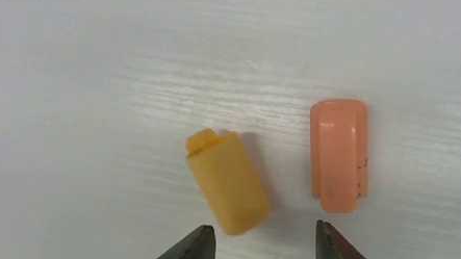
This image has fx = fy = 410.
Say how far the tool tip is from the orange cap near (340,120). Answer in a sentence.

The Euclidean distance from the gripper fingertips to the orange cap near (340,120) is 53 mm.

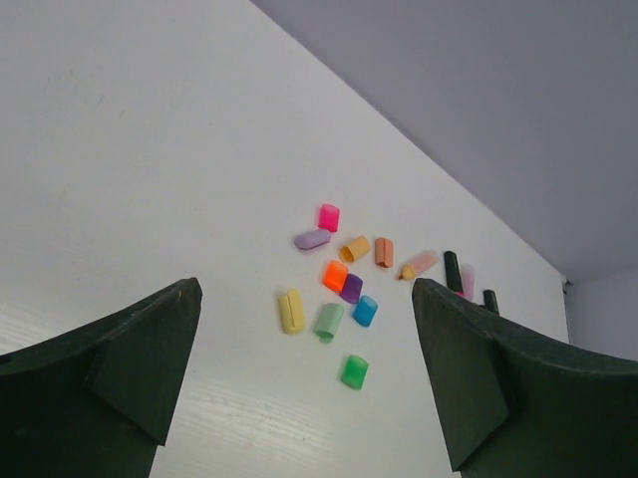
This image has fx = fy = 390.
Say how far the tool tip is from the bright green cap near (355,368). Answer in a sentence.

The Euclidean distance from the gripper fingertips to the bright green cap near (355,368) is 314 mm.

